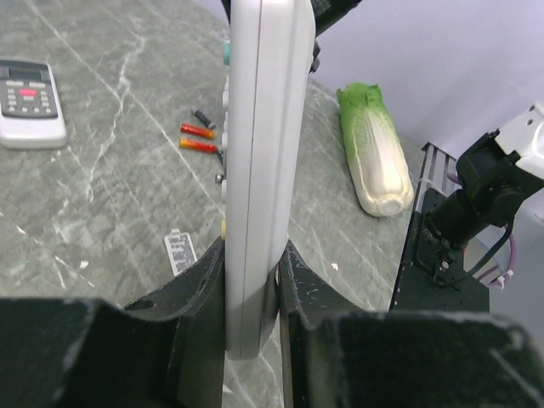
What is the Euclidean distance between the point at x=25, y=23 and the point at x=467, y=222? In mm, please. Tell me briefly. Straight-line distance, the point at x=25, y=23 to the point at x=467, y=222: 645mm.
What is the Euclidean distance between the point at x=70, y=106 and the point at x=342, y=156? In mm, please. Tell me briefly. Straight-line distance, the point at x=70, y=106 to the point at x=342, y=156: 378mm.
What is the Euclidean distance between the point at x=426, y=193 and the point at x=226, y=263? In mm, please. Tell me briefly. Straight-line distance, the point at x=426, y=193 to the point at x=226, y=263: 524mm.
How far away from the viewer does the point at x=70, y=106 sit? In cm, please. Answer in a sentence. The point at x=70, y=106 appears at a camera distance of 37.1cm.
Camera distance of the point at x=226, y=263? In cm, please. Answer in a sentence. The distance from the camera to the point at x=226, y=263 is 10.5cm.
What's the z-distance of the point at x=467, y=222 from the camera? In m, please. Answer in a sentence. Looking through the camera, the point at x=467, y=222 is about 0.435m away.
